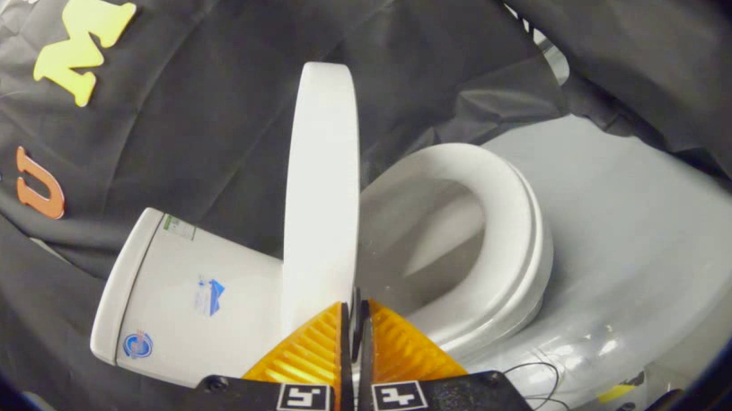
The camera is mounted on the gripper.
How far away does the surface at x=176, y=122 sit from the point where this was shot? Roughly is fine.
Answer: 74 cm
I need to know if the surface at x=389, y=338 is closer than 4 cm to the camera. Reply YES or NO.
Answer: NO
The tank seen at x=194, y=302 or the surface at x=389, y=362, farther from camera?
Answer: the tank seen at x=194, y=302
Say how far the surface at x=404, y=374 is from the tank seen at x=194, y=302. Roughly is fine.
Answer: 46 cm
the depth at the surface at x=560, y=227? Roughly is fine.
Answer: 60 cm
